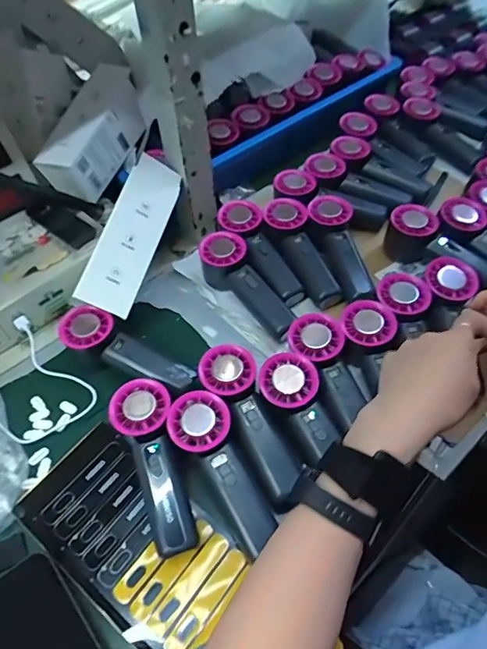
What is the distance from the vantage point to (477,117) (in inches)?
31.42

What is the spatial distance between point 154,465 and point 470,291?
377mm

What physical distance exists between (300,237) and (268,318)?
119 millimetres

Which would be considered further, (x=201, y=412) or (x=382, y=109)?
(x=382, y=109)

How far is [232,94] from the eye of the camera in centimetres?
68.7

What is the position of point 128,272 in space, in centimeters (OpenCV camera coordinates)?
(-12.9, -5.8, 49.7)

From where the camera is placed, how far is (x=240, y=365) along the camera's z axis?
443 millimetres

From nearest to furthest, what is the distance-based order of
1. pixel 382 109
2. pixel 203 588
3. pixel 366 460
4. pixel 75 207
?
pixel 366 460, pixel 203 588, pixel 75 207, pixel 382 109

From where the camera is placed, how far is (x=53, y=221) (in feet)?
1.834

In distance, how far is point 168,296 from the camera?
0.568m

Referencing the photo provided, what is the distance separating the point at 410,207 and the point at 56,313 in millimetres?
463

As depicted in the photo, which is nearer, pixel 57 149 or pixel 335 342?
pixel 335 342

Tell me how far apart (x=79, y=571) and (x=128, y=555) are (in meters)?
0.041

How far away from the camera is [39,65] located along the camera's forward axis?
574 mm

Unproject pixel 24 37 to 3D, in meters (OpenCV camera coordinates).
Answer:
(-0.299, -0.393, 0.608)

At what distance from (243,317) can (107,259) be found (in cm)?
17.1

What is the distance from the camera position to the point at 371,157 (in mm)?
664

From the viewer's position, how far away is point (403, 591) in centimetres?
48.2

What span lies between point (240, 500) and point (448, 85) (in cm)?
83.1

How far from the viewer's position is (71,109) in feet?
1.984

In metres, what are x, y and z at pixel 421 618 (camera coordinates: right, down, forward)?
(0.176, 0.291, 0.440)

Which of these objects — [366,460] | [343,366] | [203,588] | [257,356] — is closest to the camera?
[366,460]

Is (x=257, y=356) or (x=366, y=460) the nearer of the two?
(x=366, y=460)
